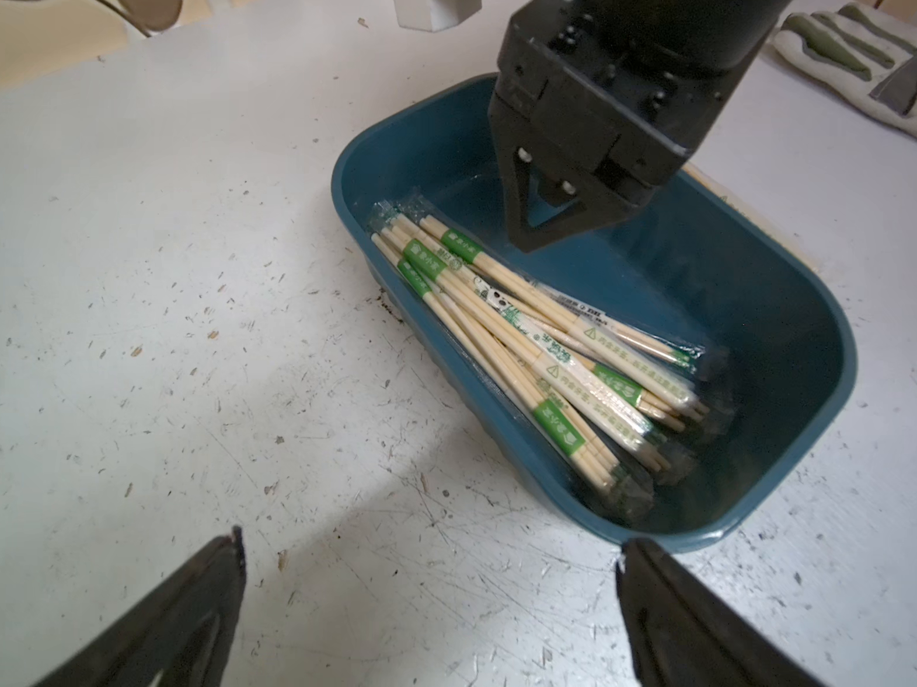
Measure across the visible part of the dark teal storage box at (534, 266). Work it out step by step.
Physical span: about 26.0 cm
Edge pixels: (370, 128), (784, 476)
Apparent span = sqrt((784 - 370)^2 + (476 - 128)^2) = 541 px
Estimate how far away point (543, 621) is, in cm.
17.8
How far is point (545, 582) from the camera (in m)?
0.185
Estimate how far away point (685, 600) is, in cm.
7.3
